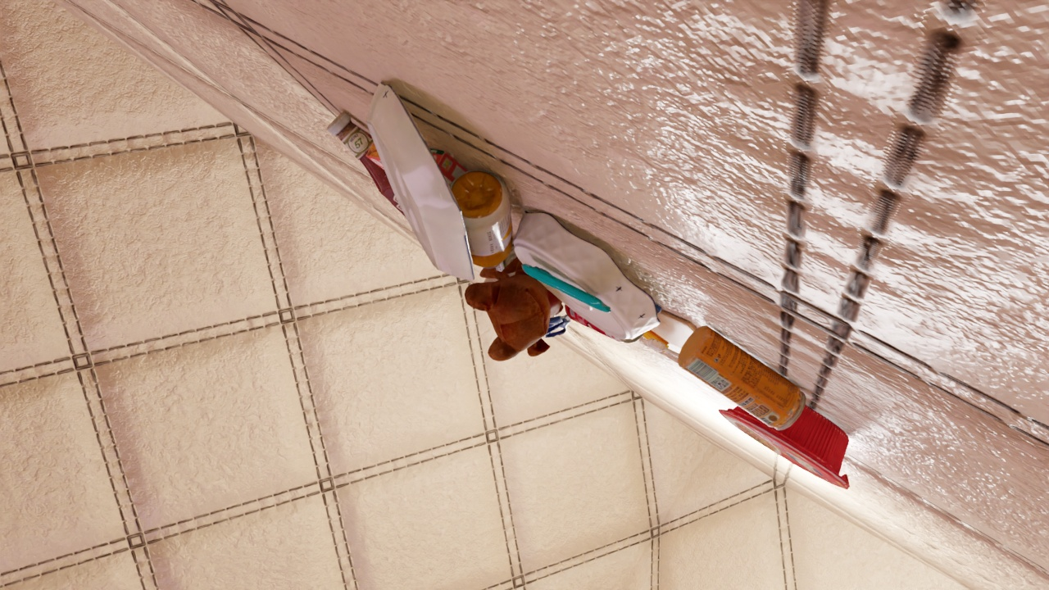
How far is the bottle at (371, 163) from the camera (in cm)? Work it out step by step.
Endpoints: (328, 125), (400, 211)
Real size ≈ 15.4 cm
Size in pixels = sqrt((400 - 328)^2 + (211 - 125)^2) = 112 px
Focal length ≈ 750 px
Depth = focal length * real size / size in pixels = 750 * 15.4 / 112 = 103.1 cm
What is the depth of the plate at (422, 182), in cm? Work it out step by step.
Endpoints: (372, 96), (474, 280)
Real size ≈ 21.7 cm
Size in pixels = sqrt((474 - 372)^2 + (280 - 96)^2) = 210 px
Depth = focal length * real size / size in pixels = 750 * 21.7 / 210 = 77.5 cm
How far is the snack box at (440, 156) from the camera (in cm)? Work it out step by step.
Endpoints: (367, 150), (466, 171)
Real size ≈ 12.4 cm
Size in pixels = sqrt((466 - 367)^2 + (171 - 150)^2) = 101 px
Depth = focal length * real size / size in pixels = 750 * 12.4 / 101 = 92.1 cm
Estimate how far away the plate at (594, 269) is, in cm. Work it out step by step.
Endpoints: (524, 214), (648, 331)
Real size ≈ 20.1 cm
Size in pixels = sqrt((648 - 524)^2 + (331 - 214)^2) = 170 px
Depth = focal length * real size / size in pixels = 750 * 20.1 / 170 = 88.7 cm
